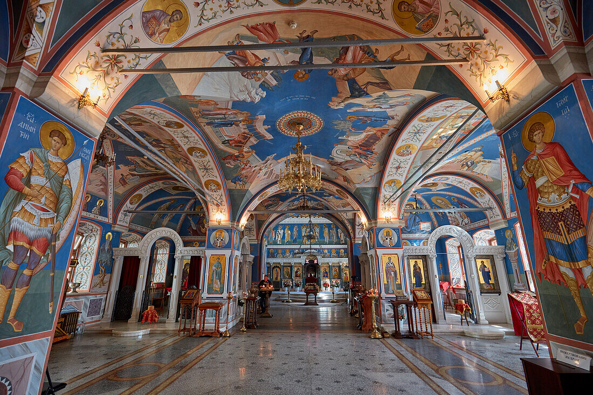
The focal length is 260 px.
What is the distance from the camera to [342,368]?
5441mm

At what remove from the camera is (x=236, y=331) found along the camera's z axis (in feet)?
31.8

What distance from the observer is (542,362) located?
109 inches

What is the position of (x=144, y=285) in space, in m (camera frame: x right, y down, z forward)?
(-6.54, 3.78, 11.26)

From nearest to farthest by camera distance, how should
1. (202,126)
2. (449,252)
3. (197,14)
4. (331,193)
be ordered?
(197,14) → (202,126) → (331,193) → (449,252)

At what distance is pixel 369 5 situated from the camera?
3977mm

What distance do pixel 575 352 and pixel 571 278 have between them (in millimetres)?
727

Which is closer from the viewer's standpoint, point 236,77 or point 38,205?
point 38,205

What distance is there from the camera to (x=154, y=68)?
4309 mm

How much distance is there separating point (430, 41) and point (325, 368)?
236 inches

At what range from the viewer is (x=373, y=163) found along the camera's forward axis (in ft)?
32.5

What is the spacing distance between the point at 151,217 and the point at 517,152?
56.2 ft

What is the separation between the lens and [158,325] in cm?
1037

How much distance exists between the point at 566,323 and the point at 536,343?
6.70 m

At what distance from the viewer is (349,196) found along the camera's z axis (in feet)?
39.7

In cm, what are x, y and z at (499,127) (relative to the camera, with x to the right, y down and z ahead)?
(277, -96, 358)

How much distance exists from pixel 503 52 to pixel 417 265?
12617 millimetres

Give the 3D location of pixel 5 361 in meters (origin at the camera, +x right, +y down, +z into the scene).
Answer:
(-2.96, 1.67, 2.67)

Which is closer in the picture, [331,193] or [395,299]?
[395,299]

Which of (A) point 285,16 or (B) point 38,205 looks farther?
(A) point 285,16

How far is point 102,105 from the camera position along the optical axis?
3.96 metres

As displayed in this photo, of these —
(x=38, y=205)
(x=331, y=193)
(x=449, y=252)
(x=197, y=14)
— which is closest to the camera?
(x=38, y=205)

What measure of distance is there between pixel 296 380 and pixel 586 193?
16.3 ft
